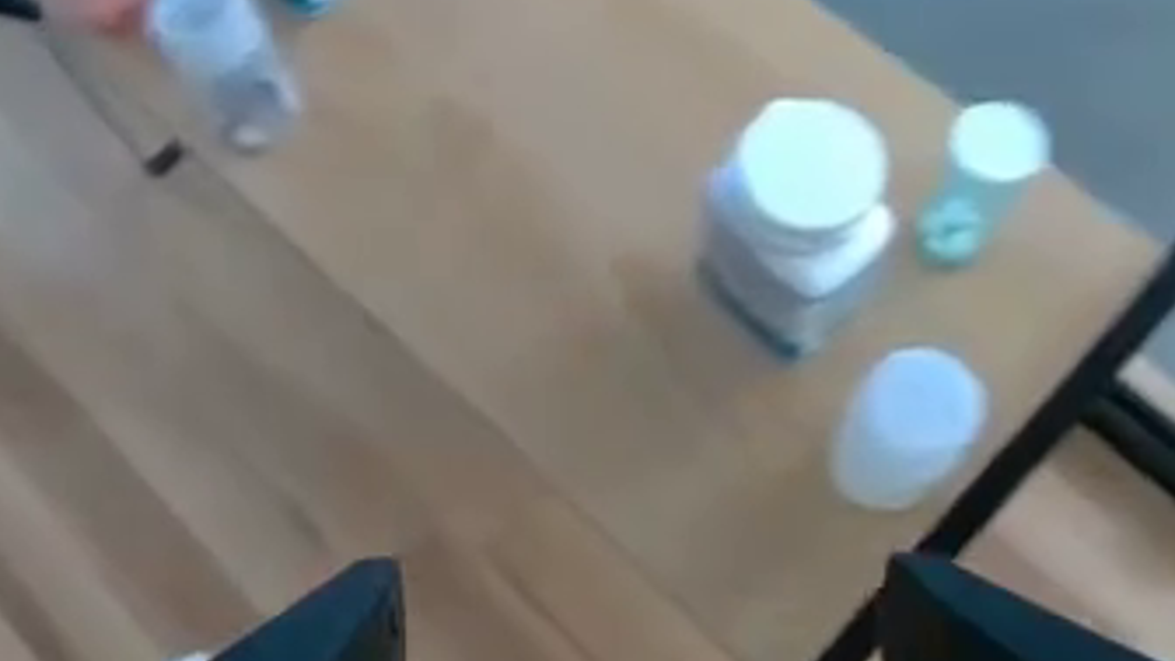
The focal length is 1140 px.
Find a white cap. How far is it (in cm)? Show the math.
Pixel: (1001, 141)
Opposite edges: (949, 143), (1047, 143)
Apparent span = 1047 - 949 = 98 px
Real span: about 2.7 cm
Depth = focal length * real span / apparent span = 1140 * 2.7 / 98 = 31.4 cm
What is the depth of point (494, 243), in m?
0.39
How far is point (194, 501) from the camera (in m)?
0.53
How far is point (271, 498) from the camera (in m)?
0.53
